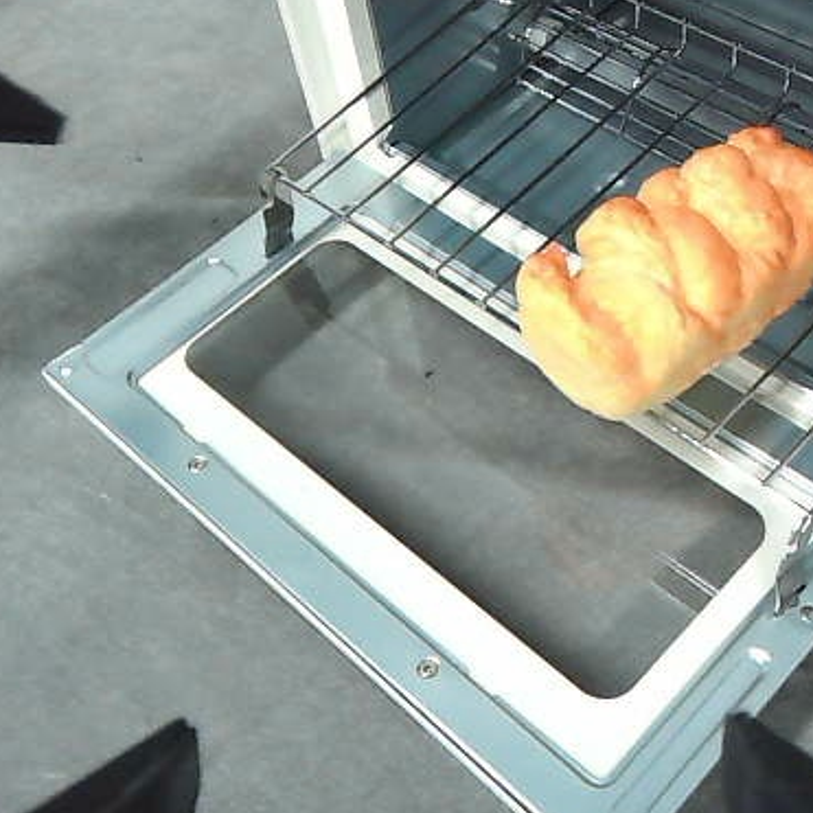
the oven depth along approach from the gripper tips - 232 millimeters
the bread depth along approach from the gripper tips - 190 millimeters
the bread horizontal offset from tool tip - 67 millimeters right
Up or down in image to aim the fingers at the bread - up
